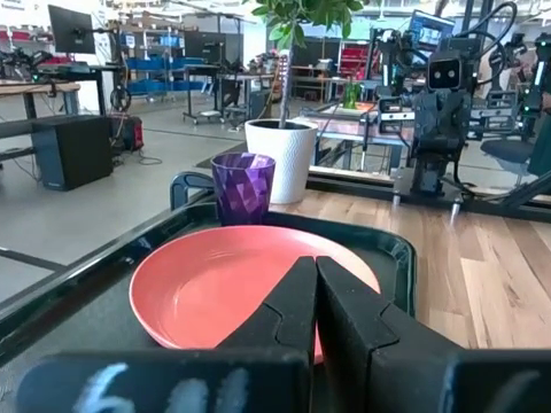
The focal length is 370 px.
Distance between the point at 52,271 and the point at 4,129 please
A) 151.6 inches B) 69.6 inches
B
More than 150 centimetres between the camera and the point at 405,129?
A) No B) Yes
A
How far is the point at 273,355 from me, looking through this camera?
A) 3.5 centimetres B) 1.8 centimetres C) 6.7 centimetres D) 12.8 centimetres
A
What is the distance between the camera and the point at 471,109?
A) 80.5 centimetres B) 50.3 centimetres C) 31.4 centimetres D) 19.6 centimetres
B
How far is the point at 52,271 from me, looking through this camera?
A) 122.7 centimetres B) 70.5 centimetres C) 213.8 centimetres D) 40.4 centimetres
C
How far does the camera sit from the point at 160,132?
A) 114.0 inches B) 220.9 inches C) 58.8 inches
B
